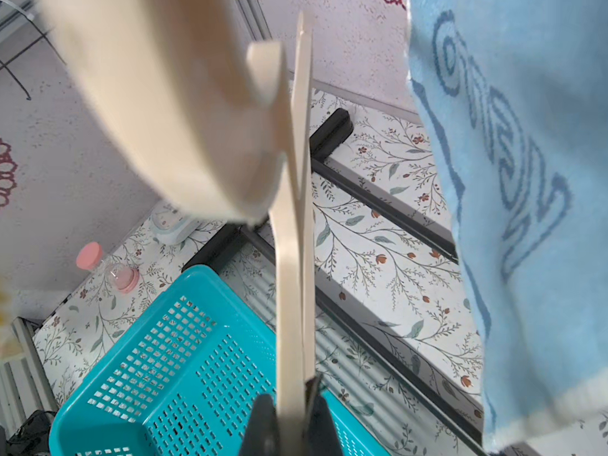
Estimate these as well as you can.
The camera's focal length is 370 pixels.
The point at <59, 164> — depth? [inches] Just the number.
25.7
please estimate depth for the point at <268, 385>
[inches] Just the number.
19.9
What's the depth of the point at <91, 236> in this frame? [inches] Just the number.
29.8
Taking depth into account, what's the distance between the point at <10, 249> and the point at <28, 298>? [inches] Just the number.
4.4
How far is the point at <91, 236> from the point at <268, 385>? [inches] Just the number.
19.7
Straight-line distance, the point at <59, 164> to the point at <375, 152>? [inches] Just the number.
22.3
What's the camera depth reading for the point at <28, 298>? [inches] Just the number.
28.4
